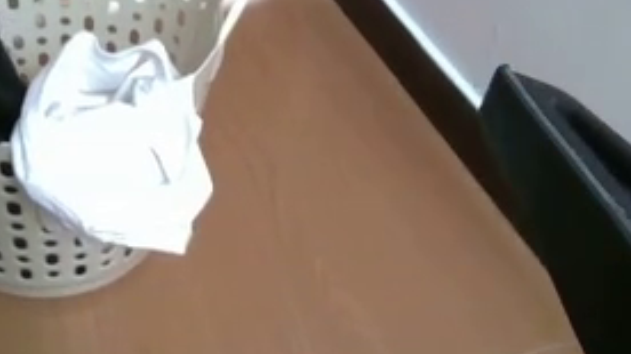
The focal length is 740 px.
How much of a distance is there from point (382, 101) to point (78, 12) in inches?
20.98

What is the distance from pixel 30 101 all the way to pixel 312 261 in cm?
49.4

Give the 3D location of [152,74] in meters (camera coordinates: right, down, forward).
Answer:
(-0.148, -0.094, 0.663)

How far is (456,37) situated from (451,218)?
0.898ft

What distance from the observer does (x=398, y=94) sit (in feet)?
4.206

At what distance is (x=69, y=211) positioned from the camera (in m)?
0.586

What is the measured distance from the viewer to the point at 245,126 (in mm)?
1154

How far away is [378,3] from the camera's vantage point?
131.6 centimetres

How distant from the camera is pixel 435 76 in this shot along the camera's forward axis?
48.49 inches

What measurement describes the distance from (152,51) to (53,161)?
0.464ft

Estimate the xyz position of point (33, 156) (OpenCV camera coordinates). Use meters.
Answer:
(-0.233, -0.016, 0.589)

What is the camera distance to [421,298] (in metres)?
1.009

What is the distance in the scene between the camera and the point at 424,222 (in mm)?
1100

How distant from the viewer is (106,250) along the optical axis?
80.4cm

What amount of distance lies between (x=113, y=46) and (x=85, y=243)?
12.44 inches

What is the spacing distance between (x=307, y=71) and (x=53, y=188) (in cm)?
73.9

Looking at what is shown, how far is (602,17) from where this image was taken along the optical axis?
0.927 meters

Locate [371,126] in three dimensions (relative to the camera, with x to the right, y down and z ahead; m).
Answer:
(0.084, -0.081, 1.213)
